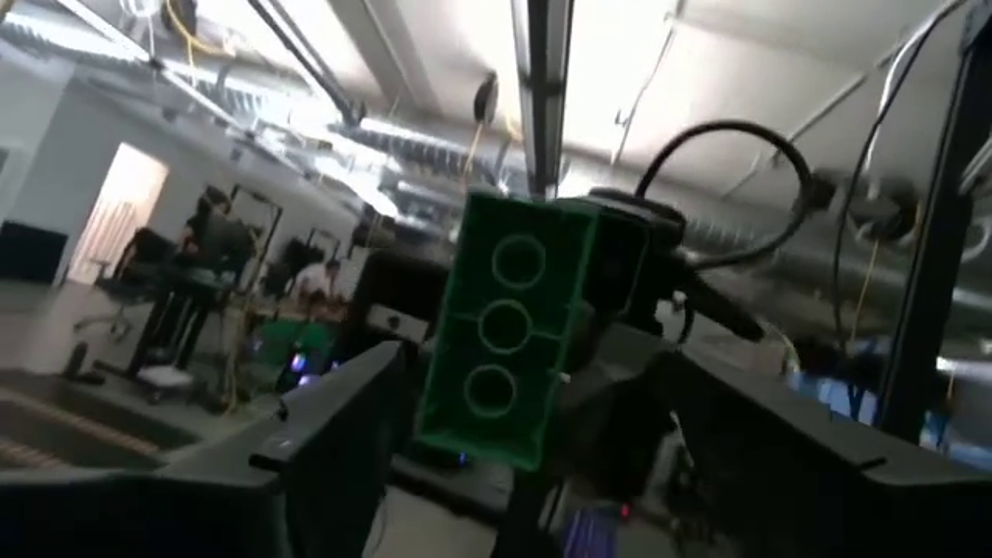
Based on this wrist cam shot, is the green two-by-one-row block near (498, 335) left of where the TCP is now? Yes
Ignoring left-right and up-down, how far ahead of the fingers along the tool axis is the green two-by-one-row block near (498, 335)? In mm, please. Roughly 11 mm ahead of the tips.
